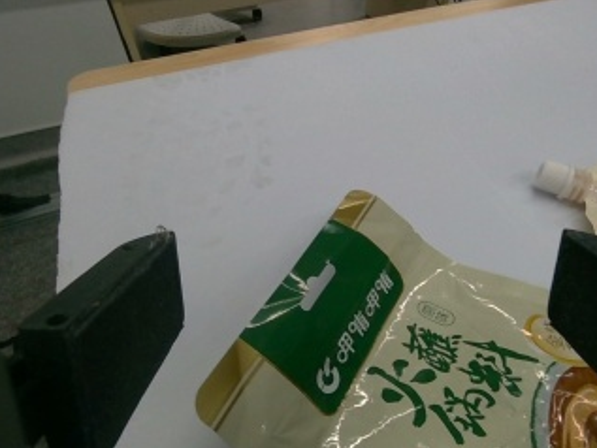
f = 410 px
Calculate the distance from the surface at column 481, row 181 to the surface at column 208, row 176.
Close to 0.175 metres.
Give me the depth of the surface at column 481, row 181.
About 0.252 metres from the camera.
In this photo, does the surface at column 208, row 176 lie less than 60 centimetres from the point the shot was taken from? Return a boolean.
true
